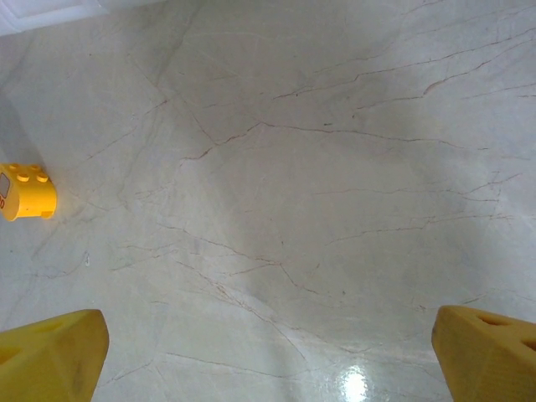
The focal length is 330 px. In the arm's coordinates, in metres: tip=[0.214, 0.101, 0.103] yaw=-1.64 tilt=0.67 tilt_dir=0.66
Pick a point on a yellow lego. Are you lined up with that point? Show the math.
Yellow lego: pixel (27, 188)
Spot straight below the gripper: (351, 269)
Error right in the image ~ -0.275 m
Error up in the image ~ 0.055 m
Image right, in the arm's axes = (cos(yaw), sin(yaw)) = (cos(-1.64), sin(-1.64)) = (-0.069, -0.998)
Image up, in the arm's axes = (-sin(yaw), cos(yaw)) = (0.998, -0.069)
Move = error right * image right + error up * image up = -0.275 * (-0.069, -0.998) + 0.055 * (0.998, -0.069) = (0.074, 0.271) m
Target = tip + move = (0.214, 0.101) + (0.074, 0.271) = (0.288, 0.372) m
Length of the move = sqrt(0.074**2 + 0.271**2) = 0.281 m
Lined up (within 0.02 m)? 0.281 >= 0.02, so no
